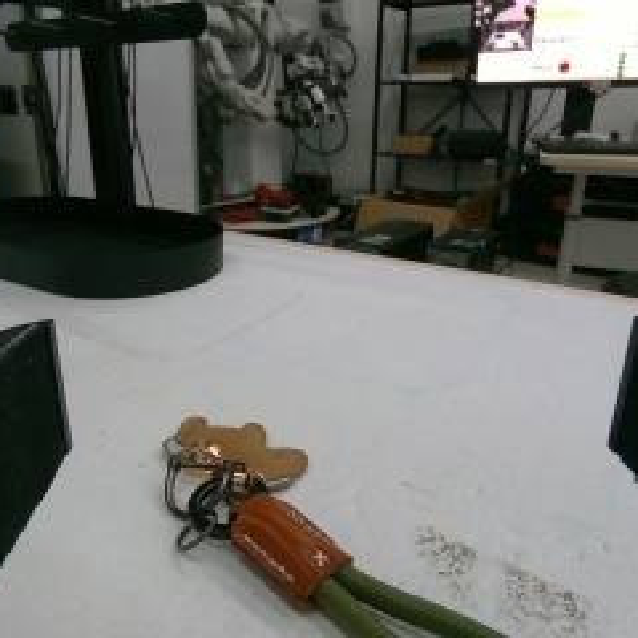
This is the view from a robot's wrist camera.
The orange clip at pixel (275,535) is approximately 2 centimeters in width.
